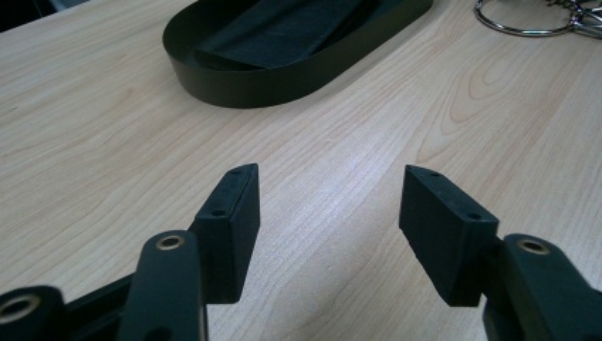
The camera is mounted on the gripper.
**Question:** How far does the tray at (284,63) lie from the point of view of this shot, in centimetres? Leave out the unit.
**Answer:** 22.8

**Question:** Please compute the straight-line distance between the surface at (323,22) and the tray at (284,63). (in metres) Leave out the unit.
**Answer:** 0.067

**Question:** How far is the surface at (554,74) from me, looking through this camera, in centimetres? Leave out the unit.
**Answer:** 22.7

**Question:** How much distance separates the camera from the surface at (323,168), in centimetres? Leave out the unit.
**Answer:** 18.8

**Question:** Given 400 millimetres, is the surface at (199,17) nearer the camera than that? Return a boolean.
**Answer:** true

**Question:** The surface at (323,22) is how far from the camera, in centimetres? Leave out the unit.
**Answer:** 26.3

